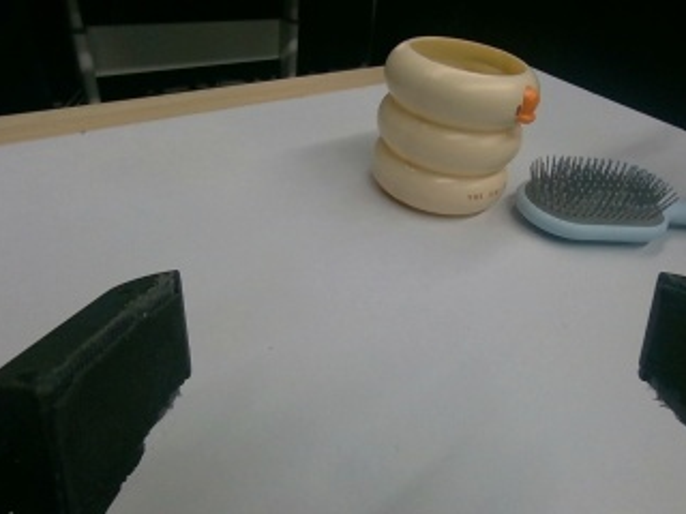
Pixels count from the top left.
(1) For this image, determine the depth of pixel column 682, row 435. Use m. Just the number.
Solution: 0.209
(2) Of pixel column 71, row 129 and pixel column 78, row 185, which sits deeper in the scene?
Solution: pixel column 71, row 129
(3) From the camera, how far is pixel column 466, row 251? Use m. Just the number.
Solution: 0.302
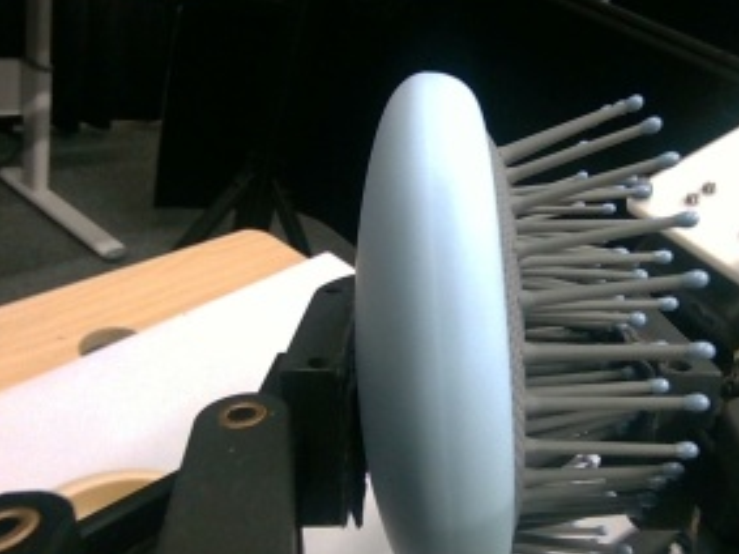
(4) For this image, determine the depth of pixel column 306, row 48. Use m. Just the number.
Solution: 1.444
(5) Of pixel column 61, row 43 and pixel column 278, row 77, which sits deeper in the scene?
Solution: pixel column 61, row 43
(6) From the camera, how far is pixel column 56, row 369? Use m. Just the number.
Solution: 0.397
